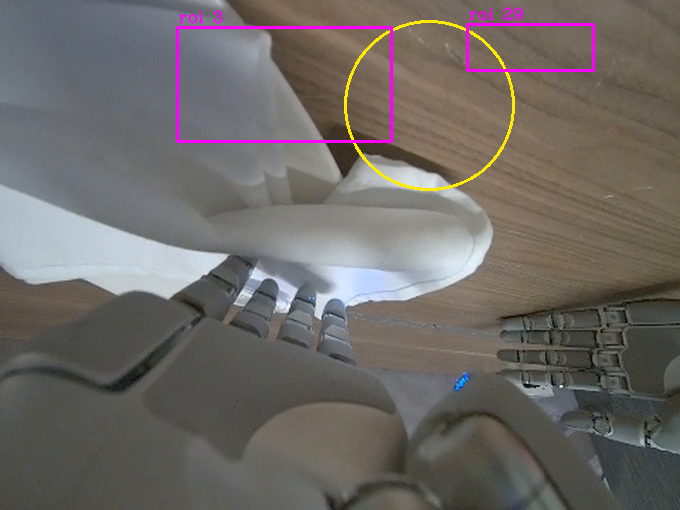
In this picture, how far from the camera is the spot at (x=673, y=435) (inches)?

11.6 in.

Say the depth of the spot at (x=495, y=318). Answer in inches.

16.2 in.

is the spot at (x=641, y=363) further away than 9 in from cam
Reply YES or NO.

YES.

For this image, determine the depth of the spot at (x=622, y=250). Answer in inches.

10.5 in.

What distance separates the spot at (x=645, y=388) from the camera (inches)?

12.8 in.

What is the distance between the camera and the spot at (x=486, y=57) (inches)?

4.9 in.

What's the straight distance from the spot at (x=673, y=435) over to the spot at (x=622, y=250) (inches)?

6.6 in.

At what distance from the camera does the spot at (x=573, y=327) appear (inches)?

14.7 in.

